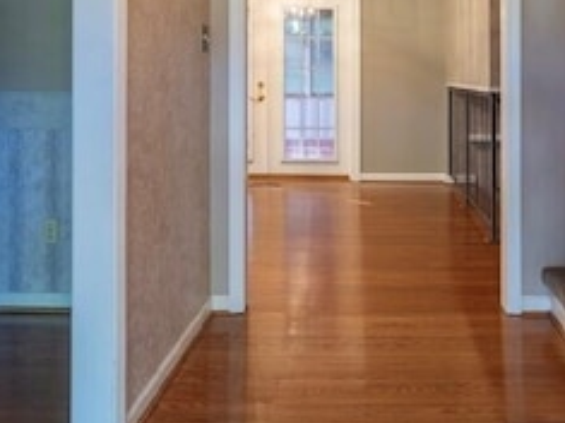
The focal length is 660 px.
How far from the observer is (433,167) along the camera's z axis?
659 cm

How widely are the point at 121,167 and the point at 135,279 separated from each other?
14.3 inches

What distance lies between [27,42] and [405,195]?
367cm

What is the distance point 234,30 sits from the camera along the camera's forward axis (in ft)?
9.25

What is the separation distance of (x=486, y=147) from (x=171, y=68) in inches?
108

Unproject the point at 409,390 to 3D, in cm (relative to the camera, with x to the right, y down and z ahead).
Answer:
(41, 55, 217)

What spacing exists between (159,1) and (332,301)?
160 cm

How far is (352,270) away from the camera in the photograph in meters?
3.55

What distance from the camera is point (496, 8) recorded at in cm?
398

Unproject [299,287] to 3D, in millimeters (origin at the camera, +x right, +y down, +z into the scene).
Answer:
(96, 345, 3308)

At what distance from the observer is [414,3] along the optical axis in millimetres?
6404

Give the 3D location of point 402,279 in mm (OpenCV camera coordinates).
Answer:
(611, 323, 3347)

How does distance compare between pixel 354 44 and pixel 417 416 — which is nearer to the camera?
pixel 417 416

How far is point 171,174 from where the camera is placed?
2.28 metres

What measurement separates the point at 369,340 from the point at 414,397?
0.49 metres

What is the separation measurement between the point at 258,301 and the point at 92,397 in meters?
1.34

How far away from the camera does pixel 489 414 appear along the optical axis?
2.01 m

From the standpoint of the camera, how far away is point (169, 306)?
7.66 feet

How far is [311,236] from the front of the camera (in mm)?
4339
